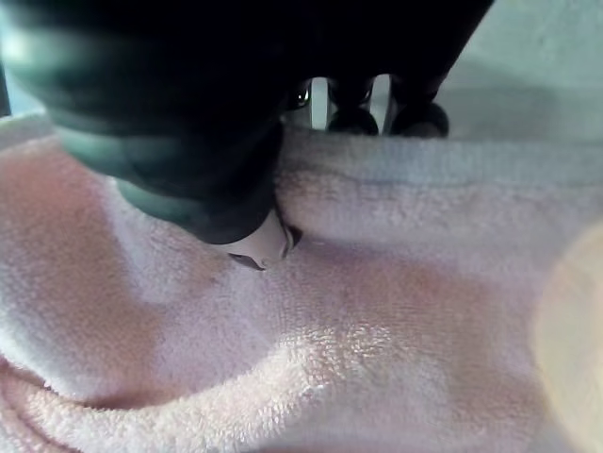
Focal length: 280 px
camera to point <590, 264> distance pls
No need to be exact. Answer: About 12 cm
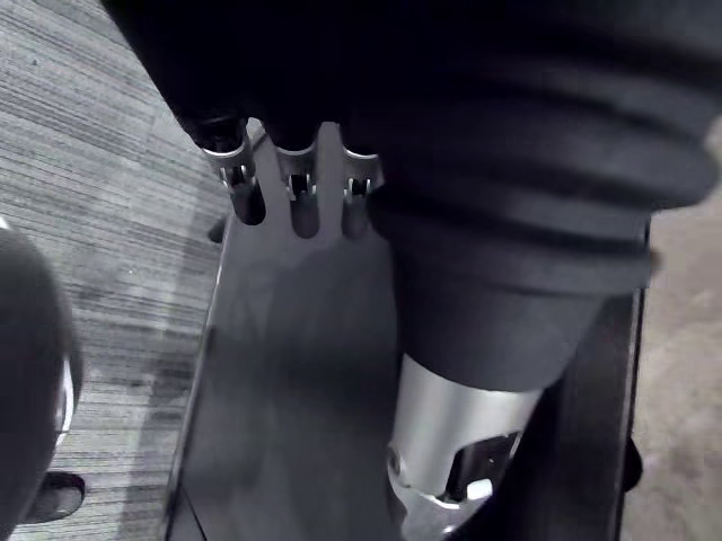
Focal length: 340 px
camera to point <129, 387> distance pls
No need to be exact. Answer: About 56 cm
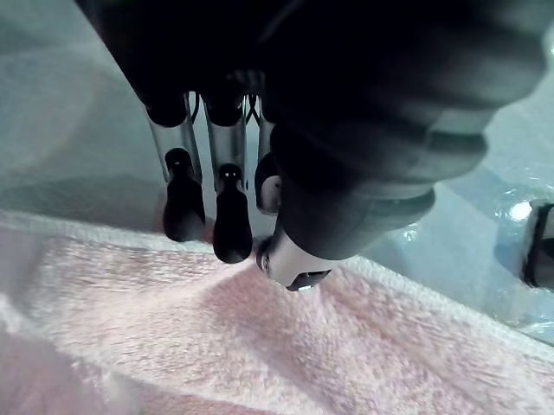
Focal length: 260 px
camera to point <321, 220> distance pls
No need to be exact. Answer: About 7 cm
